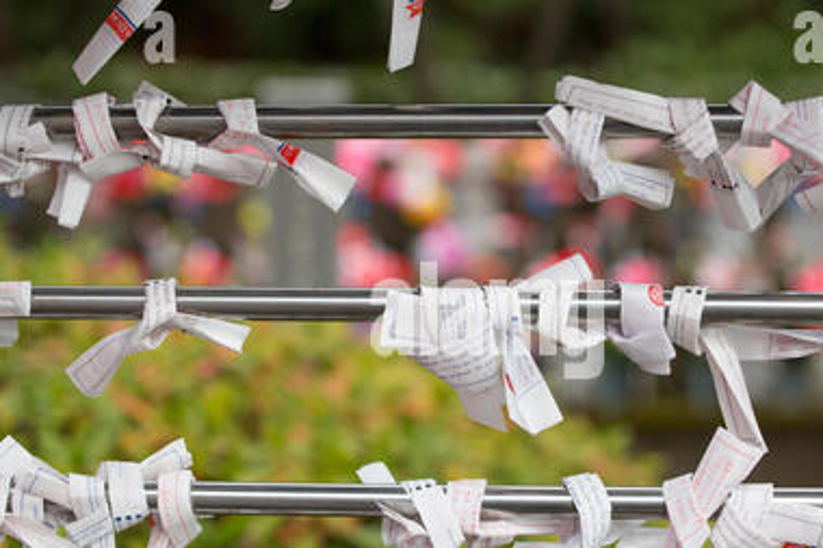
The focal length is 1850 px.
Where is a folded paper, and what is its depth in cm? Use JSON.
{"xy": [148, 338], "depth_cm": 89.5}
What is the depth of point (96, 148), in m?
0.899
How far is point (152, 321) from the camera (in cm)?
88.5
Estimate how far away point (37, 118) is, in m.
0.910
